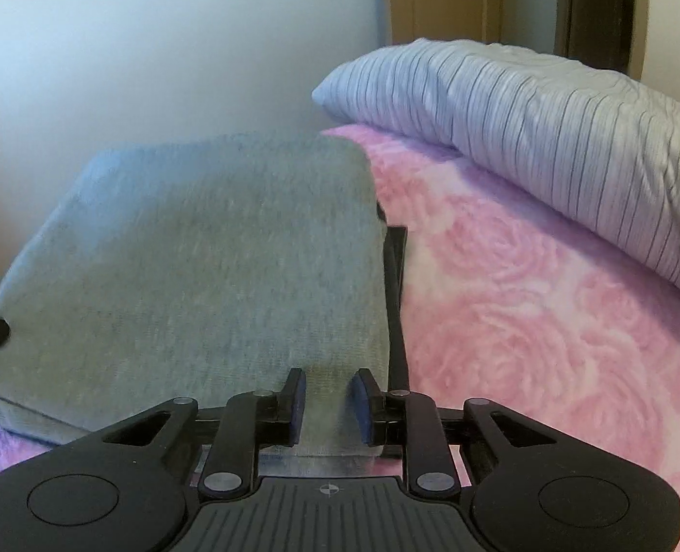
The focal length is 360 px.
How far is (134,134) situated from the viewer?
41.31 inches

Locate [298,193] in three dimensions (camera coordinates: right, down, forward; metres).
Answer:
(-0.024, -0.049, 0.212)

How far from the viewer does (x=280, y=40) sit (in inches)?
45.45

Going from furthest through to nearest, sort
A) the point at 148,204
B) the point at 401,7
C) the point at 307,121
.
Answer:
the point at 307,121 > the point at 401,7 > the point at 148,204

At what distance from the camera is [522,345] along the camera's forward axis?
237 mm

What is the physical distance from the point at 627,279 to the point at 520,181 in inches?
5.72

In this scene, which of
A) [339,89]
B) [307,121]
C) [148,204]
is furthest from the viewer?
[307,121]

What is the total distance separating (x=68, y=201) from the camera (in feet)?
0.724

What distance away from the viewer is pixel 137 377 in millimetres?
137

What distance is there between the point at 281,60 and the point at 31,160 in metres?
0.987

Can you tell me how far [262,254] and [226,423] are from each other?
0.386 feet

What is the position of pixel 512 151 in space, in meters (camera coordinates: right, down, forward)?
(0.170, -0.123, 0.314)

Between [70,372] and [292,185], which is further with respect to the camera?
[292,185]

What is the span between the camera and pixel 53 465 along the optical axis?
44 millimetres

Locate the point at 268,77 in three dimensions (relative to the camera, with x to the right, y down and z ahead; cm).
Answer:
(-26.5, -76.0, 121.8)

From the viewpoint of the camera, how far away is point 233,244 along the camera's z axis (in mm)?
184

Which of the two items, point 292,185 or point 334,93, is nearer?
point 292,185

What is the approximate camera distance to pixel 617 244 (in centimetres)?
26.0

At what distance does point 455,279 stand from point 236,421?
0.774 feet

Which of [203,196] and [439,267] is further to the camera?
[439,267]

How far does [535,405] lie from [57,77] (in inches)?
54.02

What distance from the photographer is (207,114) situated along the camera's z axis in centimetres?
117.2

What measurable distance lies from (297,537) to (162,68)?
133.3 centimetres
